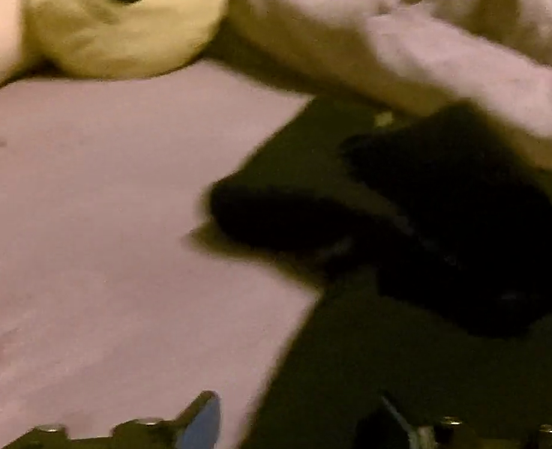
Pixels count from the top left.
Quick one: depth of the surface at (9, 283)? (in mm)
200 mm

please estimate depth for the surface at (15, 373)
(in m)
0.159 m

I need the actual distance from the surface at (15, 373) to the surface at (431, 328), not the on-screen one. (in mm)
186 mm

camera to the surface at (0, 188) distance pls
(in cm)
27.1 cm

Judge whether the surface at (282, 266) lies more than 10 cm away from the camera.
yes

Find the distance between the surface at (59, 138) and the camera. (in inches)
13.5 in

